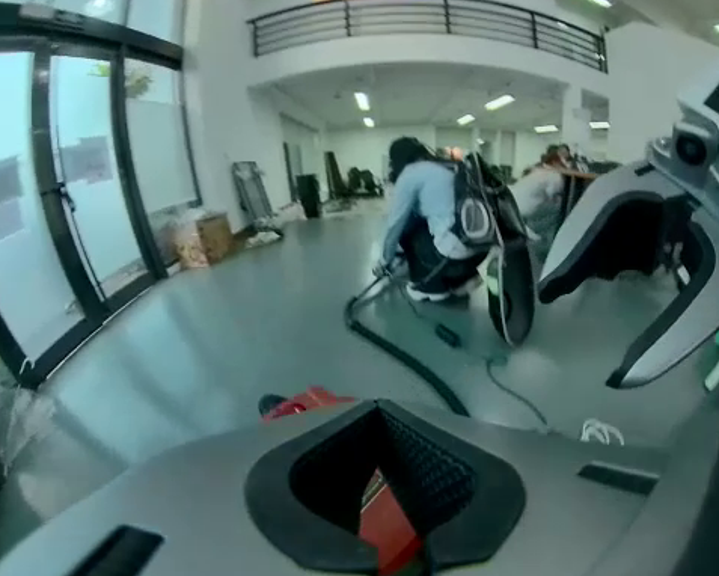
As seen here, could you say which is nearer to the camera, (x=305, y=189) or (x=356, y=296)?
(x=356, y=296)

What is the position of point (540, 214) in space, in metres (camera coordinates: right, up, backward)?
(1.685, 0.703, -1.716)

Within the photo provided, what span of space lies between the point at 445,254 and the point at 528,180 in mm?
1771

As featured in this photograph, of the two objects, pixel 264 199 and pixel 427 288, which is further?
pixel 264 199

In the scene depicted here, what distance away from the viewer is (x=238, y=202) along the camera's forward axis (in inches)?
121.02

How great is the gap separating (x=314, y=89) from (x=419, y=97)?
2341 mm

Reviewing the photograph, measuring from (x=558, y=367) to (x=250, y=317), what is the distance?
5.166 ft

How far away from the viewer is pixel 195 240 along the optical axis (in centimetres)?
215.9

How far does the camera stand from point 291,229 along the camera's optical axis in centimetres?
325.1

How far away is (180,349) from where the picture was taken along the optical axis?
3.582ft

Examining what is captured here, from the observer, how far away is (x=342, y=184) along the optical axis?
7373mm

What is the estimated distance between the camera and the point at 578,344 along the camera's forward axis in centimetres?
72.6

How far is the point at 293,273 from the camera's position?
1817 mm

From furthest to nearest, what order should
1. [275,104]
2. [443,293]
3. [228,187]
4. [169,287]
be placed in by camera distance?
[275,104] > [228,187] > [169,287] > [443,293]

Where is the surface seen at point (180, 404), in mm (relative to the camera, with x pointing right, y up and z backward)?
(-773, -491, -773)

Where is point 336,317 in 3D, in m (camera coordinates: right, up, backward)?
(-0.124, -0.159, -1.224)

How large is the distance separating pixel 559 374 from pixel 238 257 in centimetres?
282.2

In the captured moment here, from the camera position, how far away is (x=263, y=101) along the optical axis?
337.6cm

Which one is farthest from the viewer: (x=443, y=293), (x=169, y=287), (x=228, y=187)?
(x=228, y=187)

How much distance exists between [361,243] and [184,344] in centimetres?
176.9

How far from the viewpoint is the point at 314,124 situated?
6.03 m

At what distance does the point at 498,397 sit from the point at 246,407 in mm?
919
